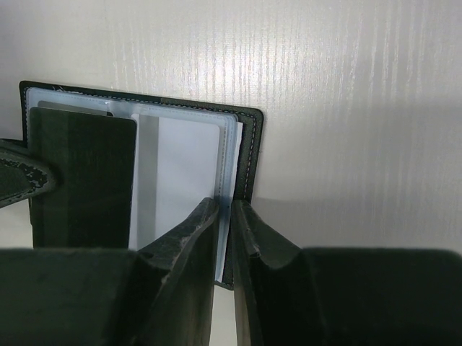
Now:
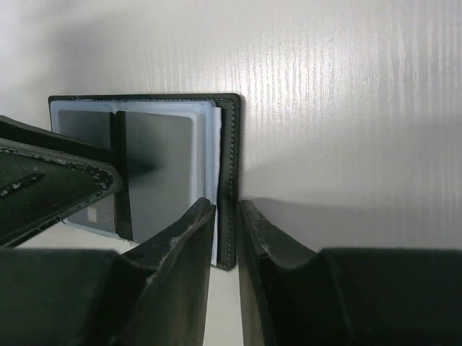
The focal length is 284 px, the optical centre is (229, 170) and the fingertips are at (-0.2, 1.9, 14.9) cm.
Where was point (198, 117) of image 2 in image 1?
[221, 130]
